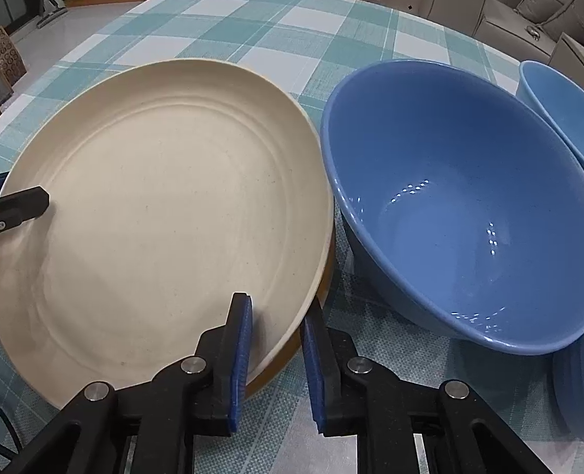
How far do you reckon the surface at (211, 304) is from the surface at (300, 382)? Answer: About 6.1cm apart.
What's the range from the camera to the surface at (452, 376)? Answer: Maybe 15.7cm.
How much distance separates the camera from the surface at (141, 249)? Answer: 15.3cm, roughly.
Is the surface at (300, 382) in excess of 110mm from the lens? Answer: yep
